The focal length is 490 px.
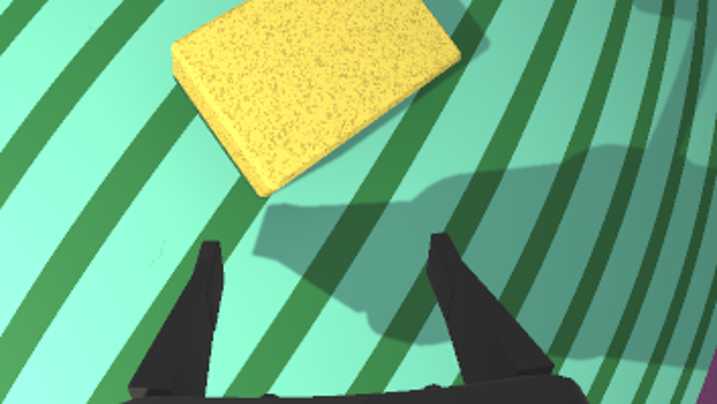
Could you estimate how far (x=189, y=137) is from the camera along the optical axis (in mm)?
202

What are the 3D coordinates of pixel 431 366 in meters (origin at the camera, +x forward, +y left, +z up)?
(0.229, -0.037, -0.080)

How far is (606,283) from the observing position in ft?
0.90

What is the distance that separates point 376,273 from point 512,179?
0.302 feet

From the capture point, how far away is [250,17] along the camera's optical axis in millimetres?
180

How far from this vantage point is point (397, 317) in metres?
0.23

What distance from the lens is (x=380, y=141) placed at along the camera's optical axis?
232mm

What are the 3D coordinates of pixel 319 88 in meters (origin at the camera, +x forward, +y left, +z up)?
(0.187, 0.015, 0.044)

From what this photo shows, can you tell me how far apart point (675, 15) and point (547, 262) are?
264 mm

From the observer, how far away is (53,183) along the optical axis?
18.0cm

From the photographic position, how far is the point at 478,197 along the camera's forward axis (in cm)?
24.7

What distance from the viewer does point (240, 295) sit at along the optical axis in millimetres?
203

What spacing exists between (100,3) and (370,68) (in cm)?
12.9
